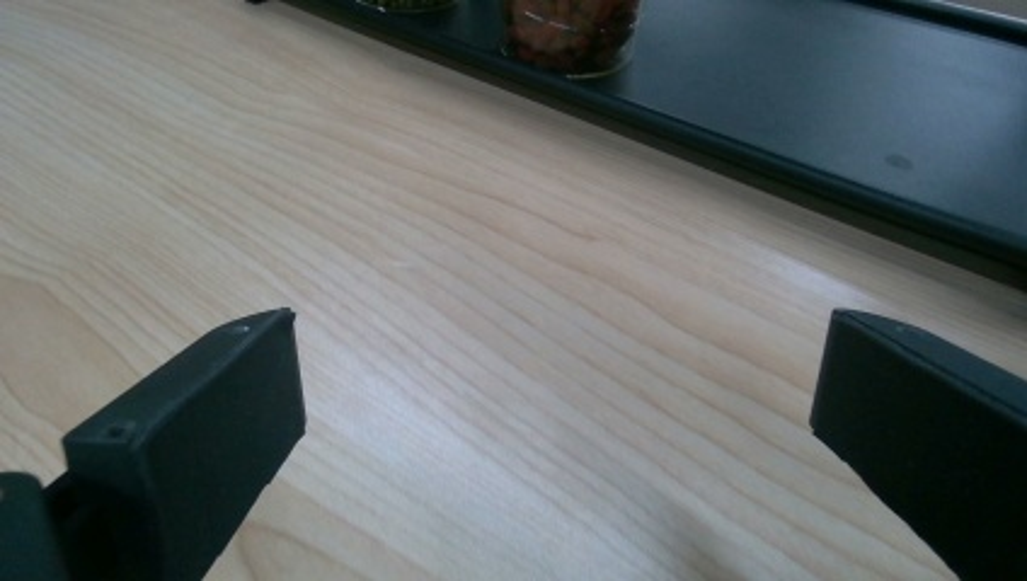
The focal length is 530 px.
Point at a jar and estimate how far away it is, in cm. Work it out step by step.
Position in the image: (567, 35)
Edges: (505, 38), (630, 38)
Size in the image = 630 - 505 = 125 px
True size: about 5.5 cm
Distance = focal length * true size / size in the image = 530 * 5.5 / 125 = 23.3 cm
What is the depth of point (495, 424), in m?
0.13
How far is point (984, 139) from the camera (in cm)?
20.9
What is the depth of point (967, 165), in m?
0.20
